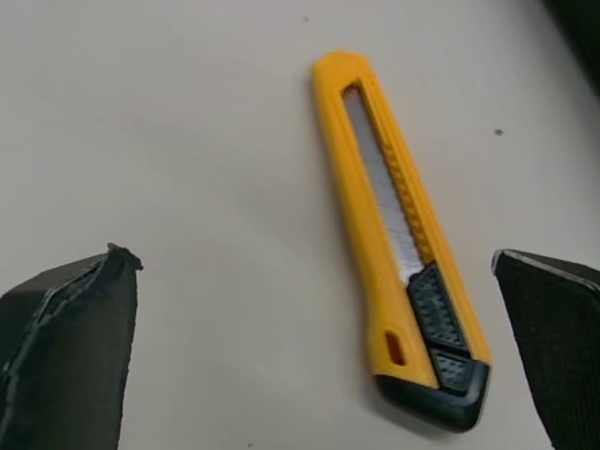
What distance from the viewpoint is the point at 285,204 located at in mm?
172

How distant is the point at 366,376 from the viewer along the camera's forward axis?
0.481 feet

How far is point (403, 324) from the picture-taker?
151 mm

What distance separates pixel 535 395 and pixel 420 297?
0.068 m

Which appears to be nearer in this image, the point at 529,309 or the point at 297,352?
the point at 529,309

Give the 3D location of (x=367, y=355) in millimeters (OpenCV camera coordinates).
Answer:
(19, 37, 150)

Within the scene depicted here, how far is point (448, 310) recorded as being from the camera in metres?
0.153

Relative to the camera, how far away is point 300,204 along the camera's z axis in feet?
0.565

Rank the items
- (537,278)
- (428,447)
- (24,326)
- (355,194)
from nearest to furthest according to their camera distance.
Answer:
(24,326), (537,278), (428,447), (355,194)

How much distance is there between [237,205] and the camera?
17.1 centimetres

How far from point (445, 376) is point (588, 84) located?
0.422 ft

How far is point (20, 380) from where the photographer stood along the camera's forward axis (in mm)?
57

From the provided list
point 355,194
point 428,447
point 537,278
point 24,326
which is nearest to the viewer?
point 24,326

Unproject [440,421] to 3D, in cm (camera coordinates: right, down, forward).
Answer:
(3.7, 5.2, 13.8)

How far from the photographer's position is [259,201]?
0.173 meters

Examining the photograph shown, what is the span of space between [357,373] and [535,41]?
151mm

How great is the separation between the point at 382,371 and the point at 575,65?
0.143m

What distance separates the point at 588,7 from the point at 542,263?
0.575 ft

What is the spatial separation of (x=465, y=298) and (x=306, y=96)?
0.090m

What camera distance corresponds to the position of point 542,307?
0.085 metres

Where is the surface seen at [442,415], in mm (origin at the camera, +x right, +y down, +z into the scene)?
(37, 50, 138)

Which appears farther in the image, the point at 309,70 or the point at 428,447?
the point at 309,70

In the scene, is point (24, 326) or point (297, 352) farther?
point (297, 352)
